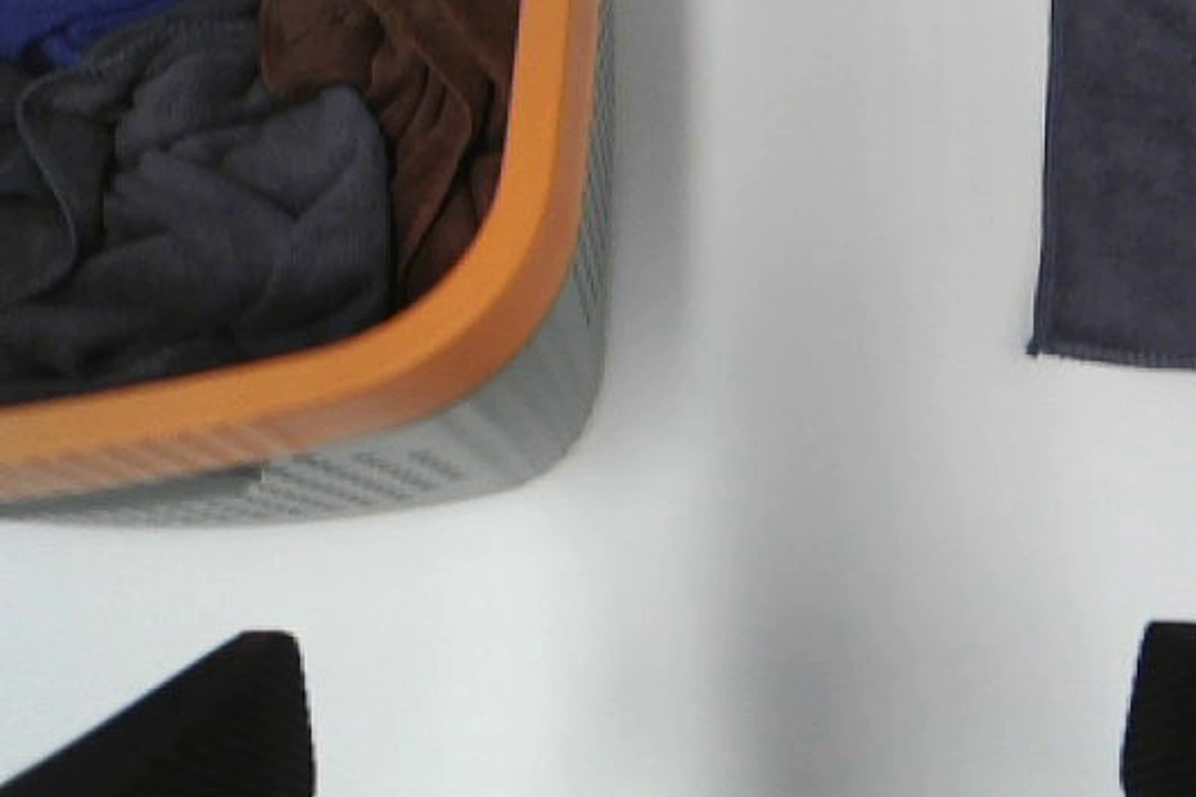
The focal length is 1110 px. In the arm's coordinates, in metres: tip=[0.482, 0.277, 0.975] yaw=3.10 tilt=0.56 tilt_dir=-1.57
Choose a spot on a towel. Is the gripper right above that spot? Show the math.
Towel: at (398, 10)
Going straight down, the gripper lands at: (720, 656)
Error right in the picture ≈ -0.097 m
Error up in the picture ≈ 0.186 m
Picture right, in the arm's axes = (cos(yaw), sin(yaw)) = (cos(3.10), sin(3.10)) = (-0.999, 0.042)
Picture up, in the arm's axes = (-sin(yaw), cos(yaw)) = (-0.042, -0.999)
Move = error right × picture right + error up × picture up = -0.097 × (-0.999, 0.042) + 0.186 × (-0.042, -0.999) = (0.089, -0.190) m
Target = tip + move = (0.482, 0.277) + (0.089, -0.190) = (0.571, 0.087) m
Length of the move = √(0.089² + (-0.190)²) = 0.210 m
Lined up (within 0.02 m)? 0.210 ≥ 0.02, so no
